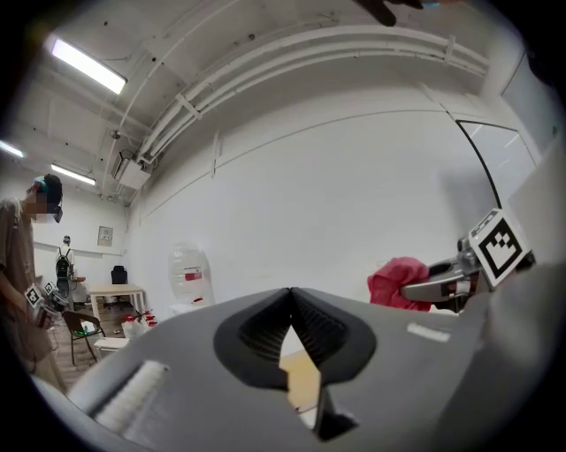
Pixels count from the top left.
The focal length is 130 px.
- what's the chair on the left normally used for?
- it's used for sitting on.
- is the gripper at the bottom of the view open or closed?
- closed, or nearly so
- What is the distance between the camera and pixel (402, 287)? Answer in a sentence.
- Seen from the camera, pixel (402, 287) lies at a depth of 0.149 metres.
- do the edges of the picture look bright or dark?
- dark, especially the corners
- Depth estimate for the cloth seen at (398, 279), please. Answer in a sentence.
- The distance from the camera to the cloth seen at (398, 279) is 0.150 metres.
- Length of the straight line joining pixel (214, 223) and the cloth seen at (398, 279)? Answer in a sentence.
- The segment joining pixel (214, 223) and the cloth seen at (398, 279) has a length of 1.212 metres.
